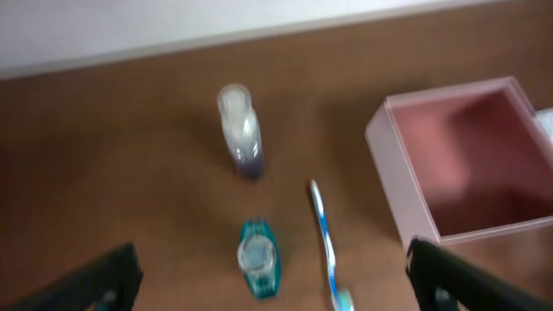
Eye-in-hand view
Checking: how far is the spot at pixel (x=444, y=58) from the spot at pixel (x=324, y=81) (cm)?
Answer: approx. 23.5 cm
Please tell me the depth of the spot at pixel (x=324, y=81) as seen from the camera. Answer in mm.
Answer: approx. 499 mm
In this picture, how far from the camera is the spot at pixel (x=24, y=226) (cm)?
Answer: approx. 40.6 cm
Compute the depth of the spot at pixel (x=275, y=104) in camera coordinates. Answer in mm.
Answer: approx. 482 mm
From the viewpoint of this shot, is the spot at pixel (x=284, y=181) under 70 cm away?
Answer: yes
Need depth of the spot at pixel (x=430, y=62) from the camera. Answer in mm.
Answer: approx. 516 mm
